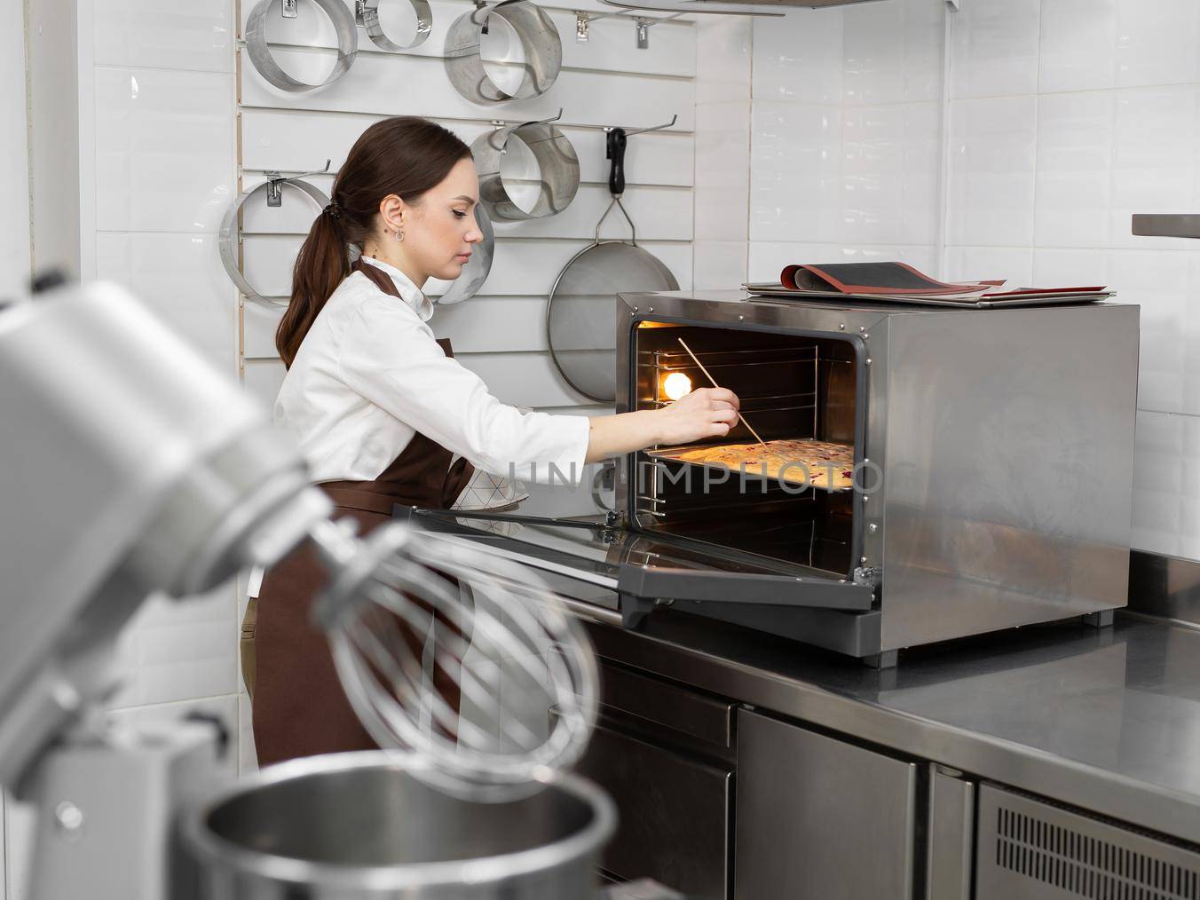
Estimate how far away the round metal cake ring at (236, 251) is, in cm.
227.0
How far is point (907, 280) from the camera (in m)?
1.916
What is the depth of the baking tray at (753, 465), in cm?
195.0
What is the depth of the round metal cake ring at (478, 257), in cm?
247.5
